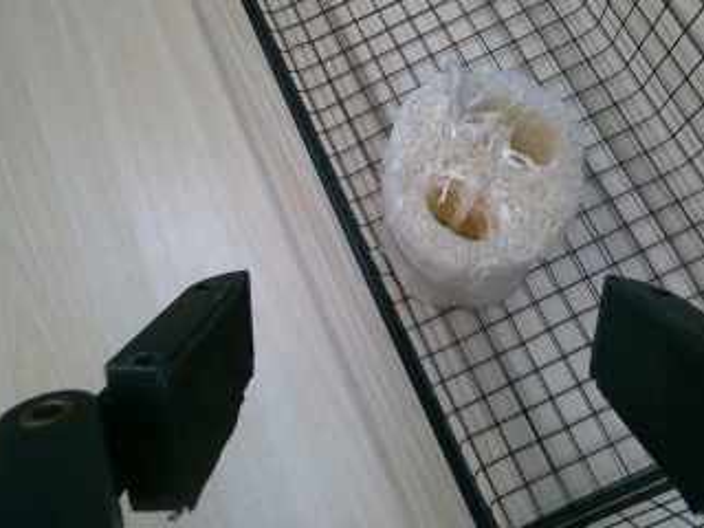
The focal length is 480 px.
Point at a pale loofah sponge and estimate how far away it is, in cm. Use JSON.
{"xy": [485, 150], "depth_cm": 14.1}
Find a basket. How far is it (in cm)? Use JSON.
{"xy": [691, 86], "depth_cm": 21.7}
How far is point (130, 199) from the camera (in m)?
0.24
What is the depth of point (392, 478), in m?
0.20
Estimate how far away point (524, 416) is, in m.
0.20
